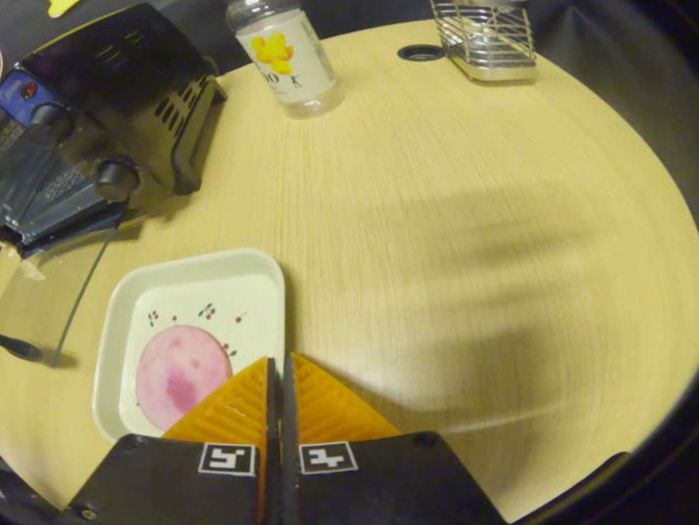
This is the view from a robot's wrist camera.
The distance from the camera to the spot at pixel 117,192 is 18.9 cm.
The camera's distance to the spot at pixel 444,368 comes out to 13.7 cm.
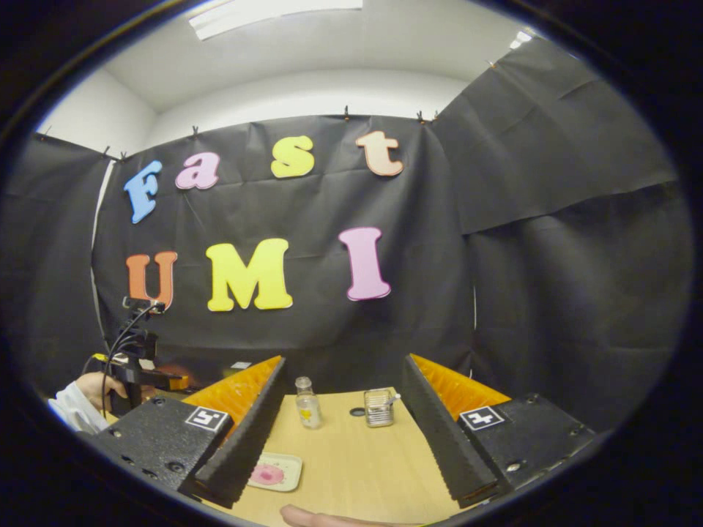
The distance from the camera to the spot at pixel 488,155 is 72.9 cm.
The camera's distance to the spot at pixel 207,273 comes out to 84.0 cm.
